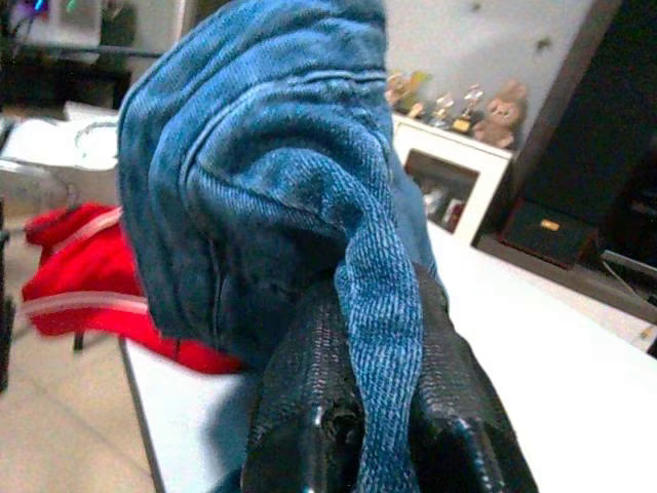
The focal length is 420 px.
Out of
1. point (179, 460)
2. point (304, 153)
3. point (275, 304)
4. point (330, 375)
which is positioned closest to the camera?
point (330, 375)

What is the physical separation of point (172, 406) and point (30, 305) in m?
0.185

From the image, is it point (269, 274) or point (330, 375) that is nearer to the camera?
point (330, 375)

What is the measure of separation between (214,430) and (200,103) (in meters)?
0.239

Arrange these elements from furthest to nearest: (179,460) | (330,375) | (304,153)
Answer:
(179,460) → (304,153) → (330,375)

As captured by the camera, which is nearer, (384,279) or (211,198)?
(384,279)

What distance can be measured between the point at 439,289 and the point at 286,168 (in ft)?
0.129

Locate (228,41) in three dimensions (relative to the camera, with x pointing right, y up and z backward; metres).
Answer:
(-0.027, 0.054, -0.112)

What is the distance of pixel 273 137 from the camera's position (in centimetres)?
9.4

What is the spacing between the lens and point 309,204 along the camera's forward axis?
0.274 feet

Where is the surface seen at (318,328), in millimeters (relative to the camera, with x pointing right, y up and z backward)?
(-1, -14, -66)

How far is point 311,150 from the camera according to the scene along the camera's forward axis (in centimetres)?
9.1

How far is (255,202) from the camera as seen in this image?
0.305 feet

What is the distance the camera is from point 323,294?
7.3 cm

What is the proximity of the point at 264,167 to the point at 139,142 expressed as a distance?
2.02 inches

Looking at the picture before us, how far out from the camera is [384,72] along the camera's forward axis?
12.3 centimetres

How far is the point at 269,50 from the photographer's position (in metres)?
0.106

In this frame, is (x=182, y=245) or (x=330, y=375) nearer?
(x=330, y=375)

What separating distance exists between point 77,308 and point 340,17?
0.348m

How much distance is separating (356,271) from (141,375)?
0.289 meters

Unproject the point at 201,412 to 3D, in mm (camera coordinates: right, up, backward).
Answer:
(-88, -119, -286)

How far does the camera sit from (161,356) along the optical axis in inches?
12.83

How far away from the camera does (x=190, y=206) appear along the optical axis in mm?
108
